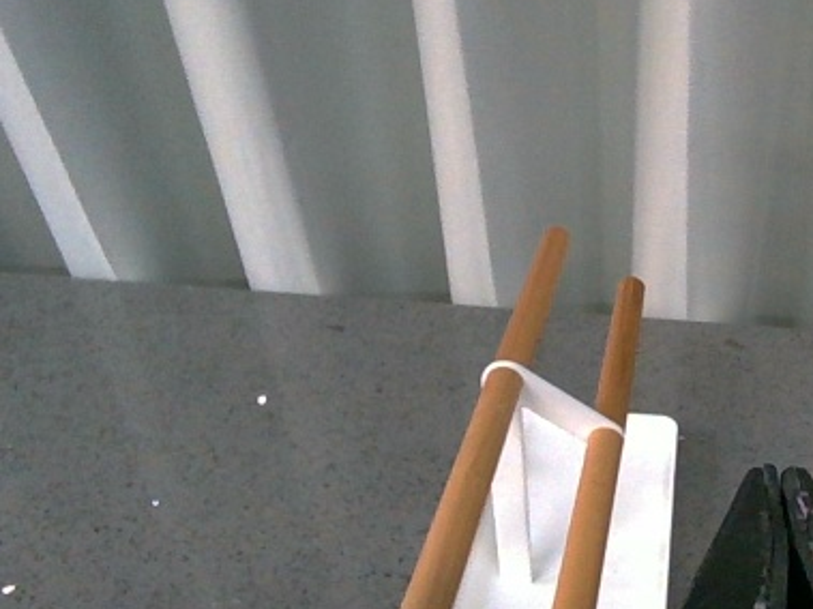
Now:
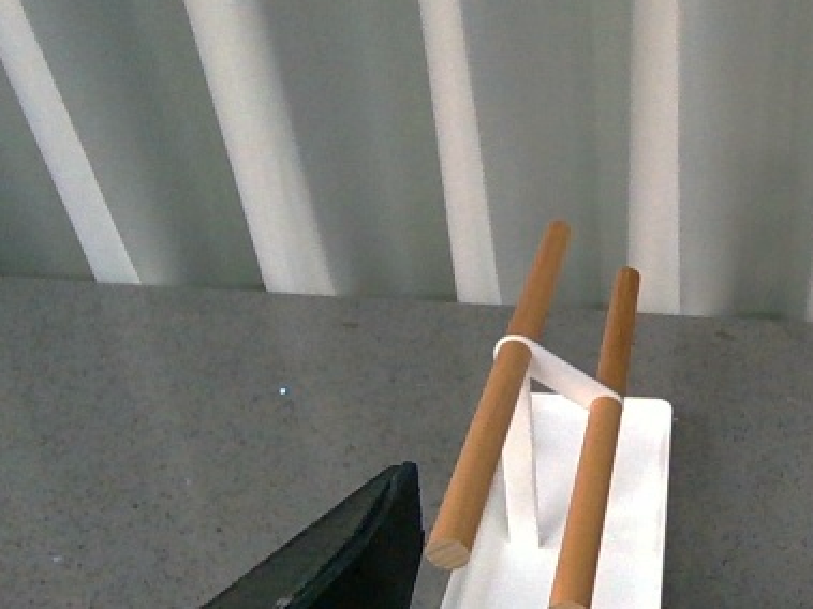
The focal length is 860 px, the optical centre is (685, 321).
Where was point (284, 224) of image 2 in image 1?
[266, 219]
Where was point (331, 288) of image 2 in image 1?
[317, 286]
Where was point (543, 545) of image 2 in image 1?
[536, 581]
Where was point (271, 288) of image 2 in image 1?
[254, 285]
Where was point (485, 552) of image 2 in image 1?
[473, 587]
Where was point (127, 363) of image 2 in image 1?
[98, 368]
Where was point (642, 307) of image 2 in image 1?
[647, 313]
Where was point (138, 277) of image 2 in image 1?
[113, 273]
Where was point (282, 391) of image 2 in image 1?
[261, 401]
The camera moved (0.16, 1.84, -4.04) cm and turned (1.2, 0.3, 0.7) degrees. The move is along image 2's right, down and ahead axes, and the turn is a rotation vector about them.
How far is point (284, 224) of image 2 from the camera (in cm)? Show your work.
Match in image 1: (266, 219)
Lens distortion: small
Corrected for the turn = (266, 219) rotated by (-1.2, -0.3, -0.7) degrees = (260, 242)
Shift in x = 260 - 284 = -24 px
Pixels from centre = 260 - 685 = -425 px
Depth = (focal length * move right - pixels from centre * move ahead) / shift = (860 * 0.16 - (-425) * (-4.04)) / (-24) = (137.6 - 1717) / (-24) = -1579.4 / (-24) = 65.8 cm
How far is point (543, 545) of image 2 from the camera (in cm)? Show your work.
Match in image 1: (536, 581)
Lens distortion: small
Corrected for the turn = (536, 581) rotated by (-1.2, -0.3, -0.7) degrees = (534, 603)
Shift in y = 603 - 545 = 58 px
Pixels from centre = 603 - 321 = 282 px
Depth = (focal length * move down - pixels from centre * move ahead) / shift = (860 * 1.84 - 282 * (-4.04)) / 58 = (1582.4 - (-1139.28)) / 58 = 2721.68 / 58 = 46.9 cm
